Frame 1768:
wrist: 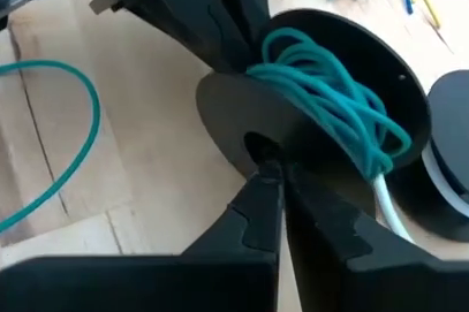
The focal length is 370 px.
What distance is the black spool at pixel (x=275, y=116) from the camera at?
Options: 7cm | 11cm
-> 11cm
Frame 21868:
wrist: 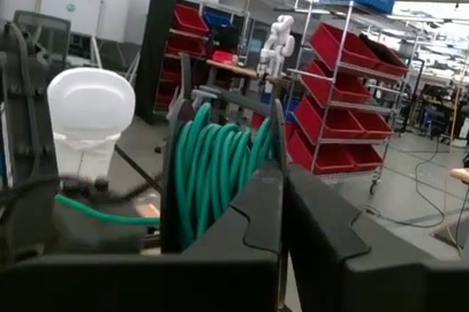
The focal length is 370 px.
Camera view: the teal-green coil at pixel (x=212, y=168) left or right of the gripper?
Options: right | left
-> left
